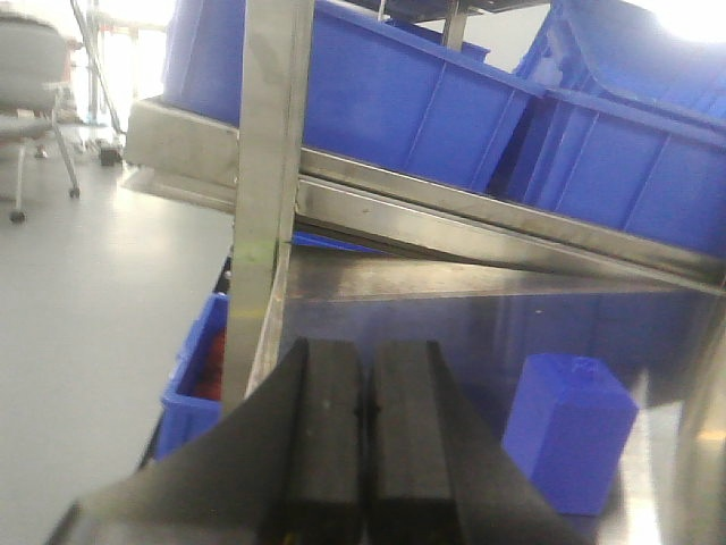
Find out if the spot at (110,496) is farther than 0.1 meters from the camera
No
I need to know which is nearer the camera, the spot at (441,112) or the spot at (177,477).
The spot at (177,477)
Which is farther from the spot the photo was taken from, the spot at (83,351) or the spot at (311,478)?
The spot at (83,351)
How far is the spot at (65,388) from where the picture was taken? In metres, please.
1.401 meters
